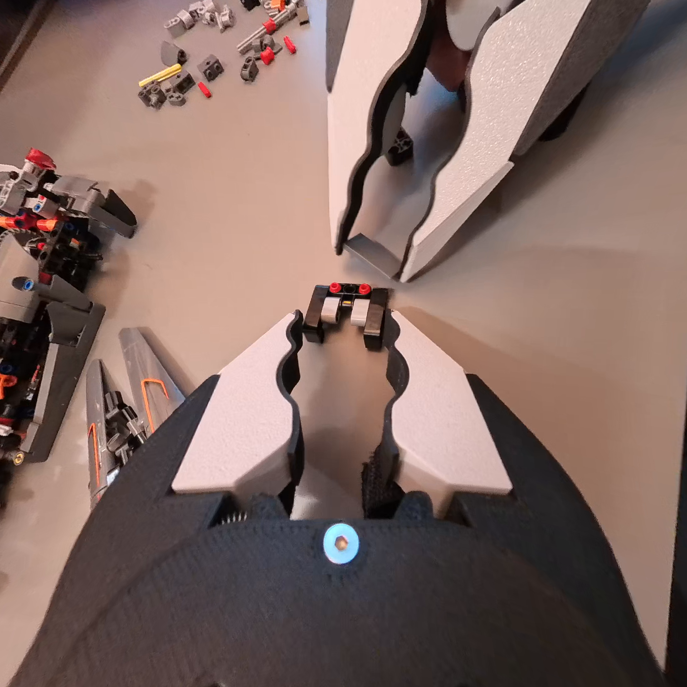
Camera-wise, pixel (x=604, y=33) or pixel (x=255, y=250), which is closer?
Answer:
Closer: pixel (x=604, y=33)
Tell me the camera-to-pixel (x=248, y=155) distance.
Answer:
Somewhere near 203 mm.
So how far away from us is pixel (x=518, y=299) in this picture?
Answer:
Looks like 142 mm.
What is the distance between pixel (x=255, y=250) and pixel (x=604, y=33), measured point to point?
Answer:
Approximately 167 mm.
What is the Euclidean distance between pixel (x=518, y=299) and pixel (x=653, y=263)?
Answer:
approx 59 mm
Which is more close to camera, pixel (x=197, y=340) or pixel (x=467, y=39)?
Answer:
I'd say pixel (x=467, y=39).
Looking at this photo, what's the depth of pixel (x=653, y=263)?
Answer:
It's about 133 mm away.
